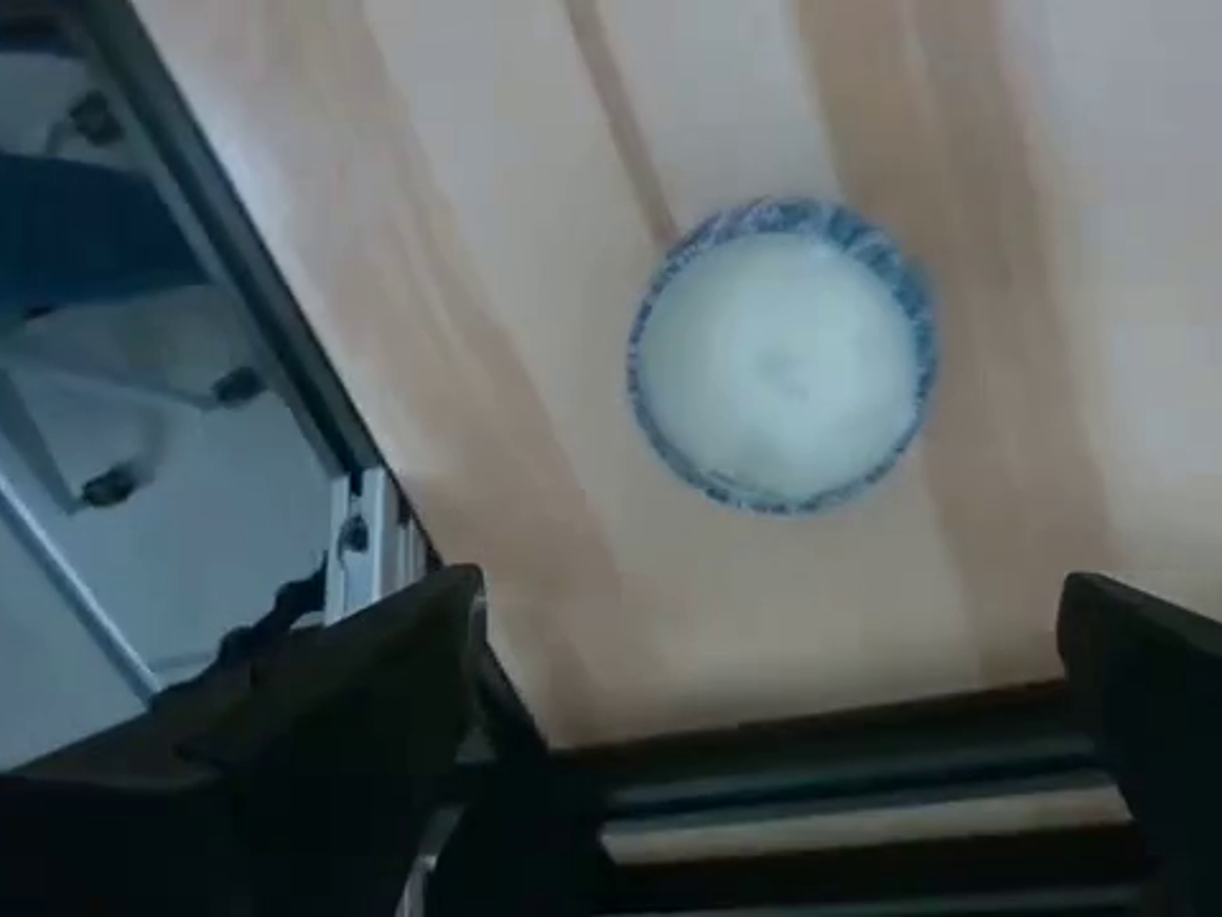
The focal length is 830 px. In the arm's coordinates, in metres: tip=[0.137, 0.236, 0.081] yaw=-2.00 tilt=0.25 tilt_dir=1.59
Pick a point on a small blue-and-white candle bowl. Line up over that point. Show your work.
Small blue-and-white candle bowl: at (780, 350)
Where the gripper would land: (830, 380)
Error right in the picture ≈ -0.011 m
Error up in the picture ≈ 0.006 m
Picture right, in the arm's axes = (cos(yaw), sin(yaw)) = (cos(-2.00), sin(-2.00)) = (-0.416, -0.909)
Picture up, in the arm's axes = (-sin(yaw), cos(yaw)) = (0.909, -0.416)
Move = error right × picture right + error up × picture up = -0.011 × (-0.416, -0.909) + 0.006 × (0.909, -0.416) = (0.010, 0.008) m
New position = tip + move = (0.137, 0.236) + (0.010, 0.008) = (0.147, 0.244) m
Distance to move = √(0.010² + 0.008²) = 0.013 m
Lined up before the move (within 0.02 m)? 0.013 < 0.02, so yes
